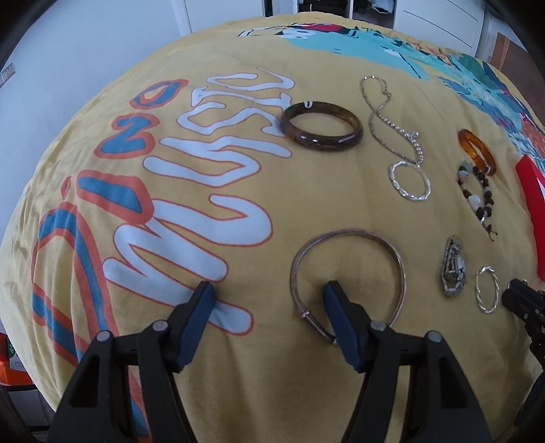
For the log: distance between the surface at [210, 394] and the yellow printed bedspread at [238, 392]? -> Around 15 mm.
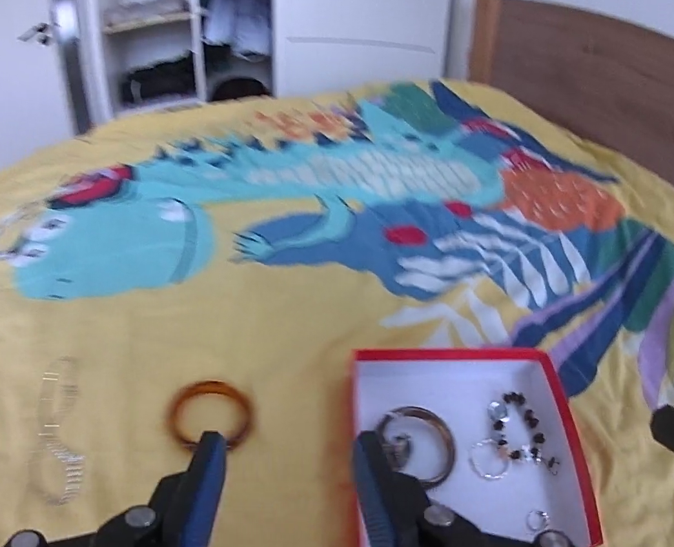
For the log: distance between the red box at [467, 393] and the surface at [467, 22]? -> Around 1654 mm.
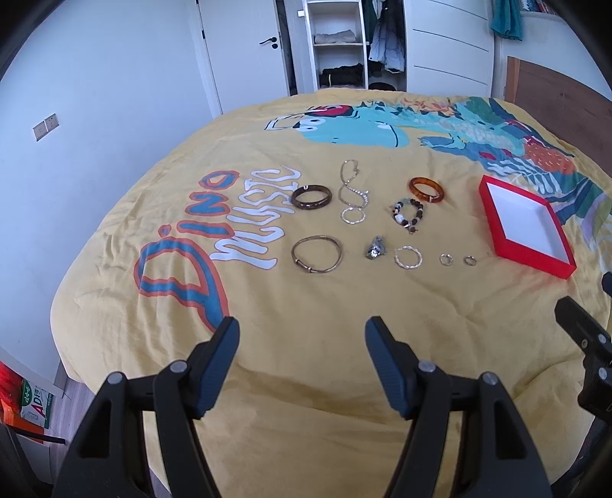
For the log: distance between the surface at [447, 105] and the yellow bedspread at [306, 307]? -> Around 1275 mm.
